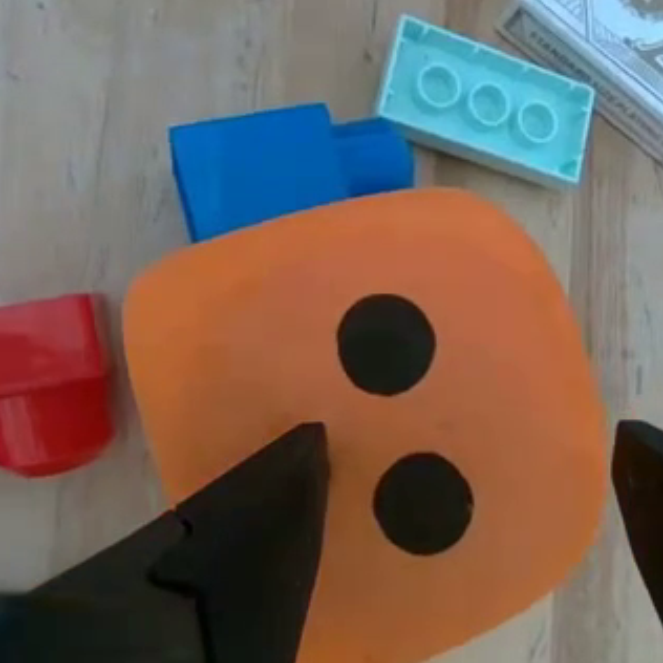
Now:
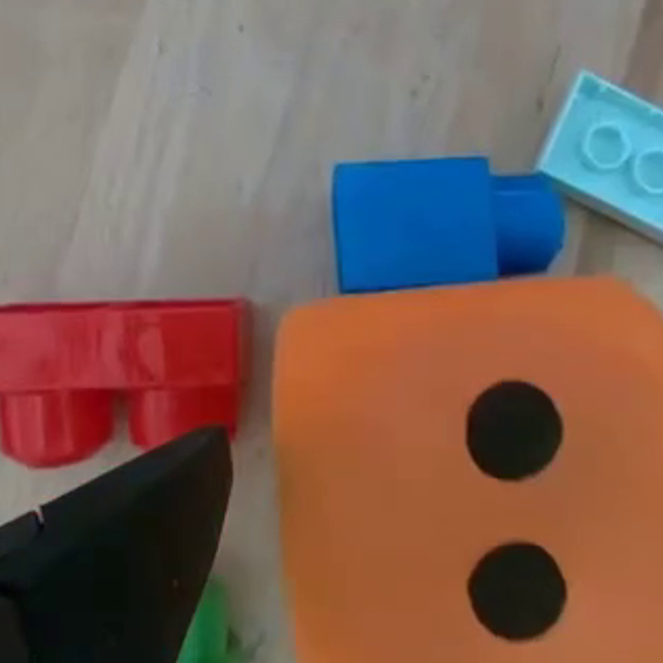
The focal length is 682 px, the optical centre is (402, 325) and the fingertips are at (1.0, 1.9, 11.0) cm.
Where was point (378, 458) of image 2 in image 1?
[254, 395]
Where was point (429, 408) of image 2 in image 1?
[297, 336]
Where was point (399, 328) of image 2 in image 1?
[257, 258]
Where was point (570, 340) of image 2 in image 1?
[432, 241]
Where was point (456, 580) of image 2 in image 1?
[359, 503]
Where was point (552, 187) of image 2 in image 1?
[395, 131]
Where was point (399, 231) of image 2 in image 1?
[248, 185]
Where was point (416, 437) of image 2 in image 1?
[288, 367]
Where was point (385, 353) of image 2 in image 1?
[245, 287]
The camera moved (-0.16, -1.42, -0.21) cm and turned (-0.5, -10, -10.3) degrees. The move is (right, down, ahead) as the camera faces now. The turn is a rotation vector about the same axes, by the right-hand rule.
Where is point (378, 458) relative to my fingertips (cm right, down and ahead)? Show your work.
Same point in image 1: (254, 395)
Lens distortion: small
Corrected for the turn = (254, 395) rotated by (0.5, 10, 10.3) degrees = (365, 371)
Parallax in y = 371 - 458 = -87 px
Pixels from centre = 371 - 325 = 46 px
Depth = (focal length · move down - pixels from centre · move ahead) / parallax = (682 · (-1.42) - 46 · (-0.21)) / (-87) = (-968.44 - (-9.66)) / (-87) = -958.78 / (-87) = 11.0 cm
Right of the camera = (x - centre x) · depth / focal length = (378 - 402) · 11.0 / 682 = -0.4 cm
Down from the camera = (y - centre y) · depth / focal length = (458 - 325) · 11.0 / 682 = 2.1 cm
Offset = (right, down, depth) - fingertips = (-0.4, 2.1, 11.0) - (1.0, 1.9, 11.0) = (-1.4, 0.2, 0.0) cm
Between the fingers? yes
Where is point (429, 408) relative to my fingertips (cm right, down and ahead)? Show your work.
Same point in image 1: (297, 336)
Lens distortion: small
Corrected for the turn = (297, 336) rotated by (0.5, 10, 10.3) degrees = (416, 322)
Parallax in y = 322 - 408 = -86 px
Pixels from centre = 322 - 325 = -3 px
Depth = (focal length · move down - pixels from centre · move ahead) / parallax = (682 · (-1.42) - (-3) · (-0.21)) / (-86) = (-968.44 - 0.63) / (-86) = -969.07 / (-86) = 11.3 cm
Right of the camera = (x - centre x) · depth / focal length = (429 - 402) · 11.3 / 682 = 0.4 cm
Down from the camera = (y - centre y) · depth / focal length = (408 - 325) · 11.3 / 682 = 1.4 cm
Offset = (right, down, depth) - fingertips = (0.4, 1.4, 11.3) - (1.0, 1.9, 11.0) = (-0.6, -0.5, 0.3) cm
Between the fingers? maybe
